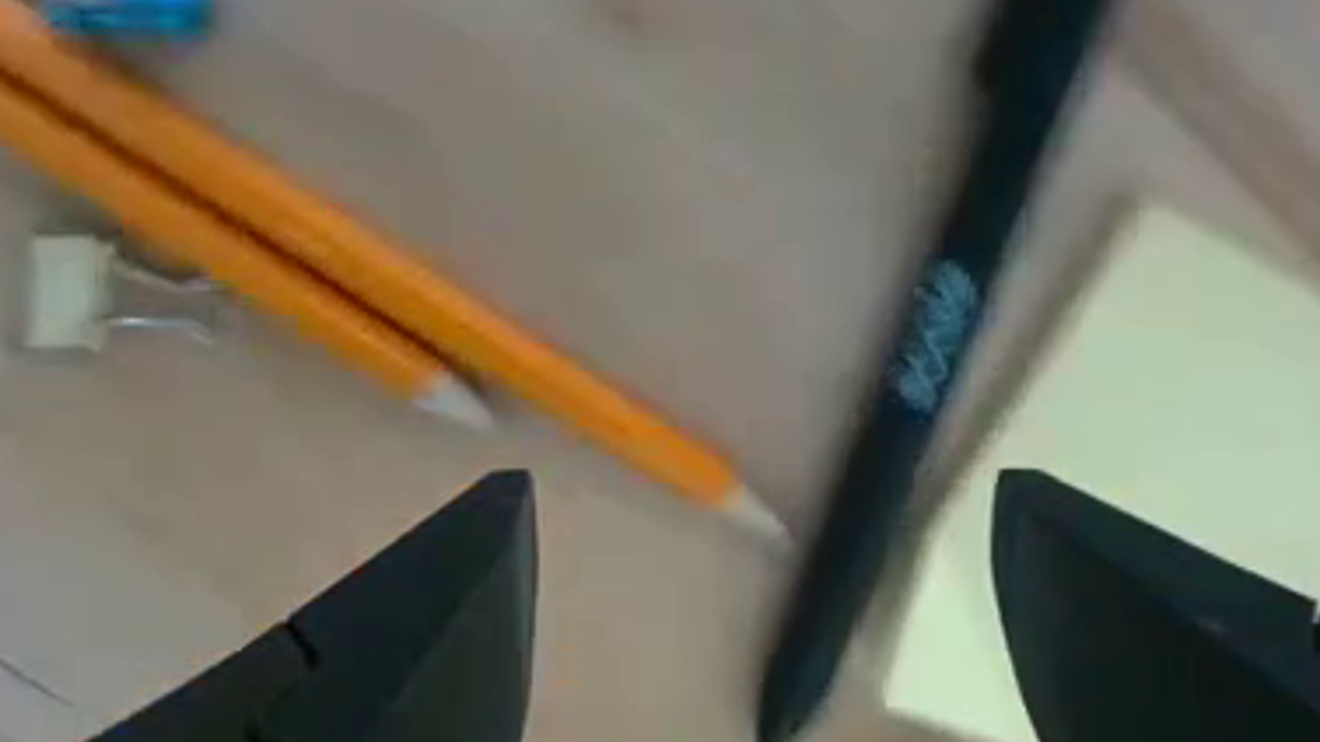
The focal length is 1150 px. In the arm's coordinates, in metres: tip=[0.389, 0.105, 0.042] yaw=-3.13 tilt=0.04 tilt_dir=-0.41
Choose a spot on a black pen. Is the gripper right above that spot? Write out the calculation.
Black pen: at (971, 274)
Going straight down, the gripper lands at: (776, 349)
Offset right in the image: about 0.025 m
Offset up in the image: about 0.011 m
Image right, in the arm's axes = (cos(yaw), sin(yaw)) = (cos(-3.13), sin(-3.13)) = (-1.000, -0.012)
Image up, in the arm's axes = (-sin(yaw), cos(yaw)) = (0.012, -1.000)
Move = offset right * image right + offset up * image up = 0.025 * (-1.000, -0.012) + 0.011 * (0.012, -1.000) = (-0.025, -0.011) m
Goal = tip + move = (0.389, 0.105) + (-0.025, -0.011) = (0.364, 0.094) m
Length of the move = sqrt((-0.025)^2 + (-0.011)^2) = 0.027 m
Lined up (within 0.02 m)? 0.027 >= 0.02, so no
